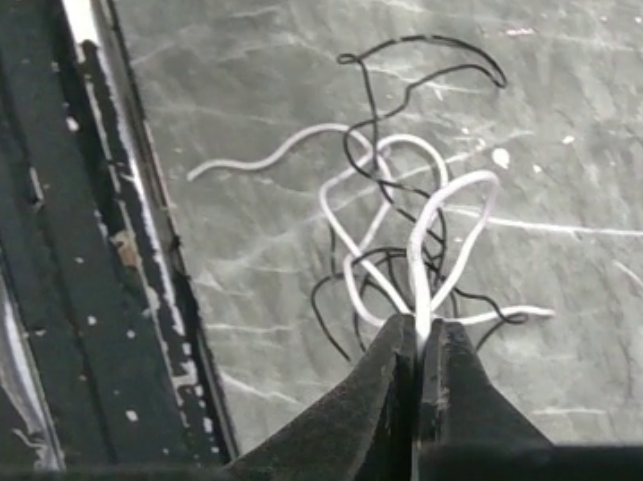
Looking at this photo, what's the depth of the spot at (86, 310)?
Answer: From the look of it, the spot at (86, 310) is 0.329 meters from the camera.
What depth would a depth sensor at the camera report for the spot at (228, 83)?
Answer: The spot at (228, 83) appears at a camera distance of 0.322 meters.
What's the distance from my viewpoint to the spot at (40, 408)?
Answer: The spot at (40, 408) appears at a camera distance of 0.329 meters.
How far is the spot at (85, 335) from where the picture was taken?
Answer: The spot at (85, 335) has a depth from the camera of 0.329 meters.
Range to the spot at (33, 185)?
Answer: In this image, the depth of the spot at (33, 185) is roughly 0.329 meters.
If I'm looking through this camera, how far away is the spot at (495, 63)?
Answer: From the lens, the spot at (495, 63) is about 0.311 meters away.
